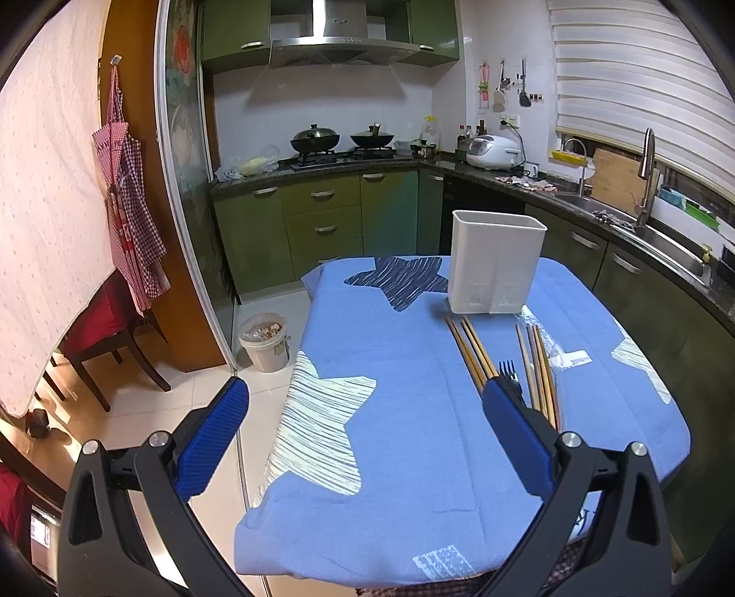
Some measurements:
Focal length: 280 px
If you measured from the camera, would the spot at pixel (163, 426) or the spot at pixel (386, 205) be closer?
The spot at pixel (163, 426)
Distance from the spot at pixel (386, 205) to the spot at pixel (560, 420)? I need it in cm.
167.5 cm
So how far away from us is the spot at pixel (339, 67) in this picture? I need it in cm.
156.7 cm
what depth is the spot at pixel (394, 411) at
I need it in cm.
30.7 cm
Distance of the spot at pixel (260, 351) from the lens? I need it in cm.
122.8 cm
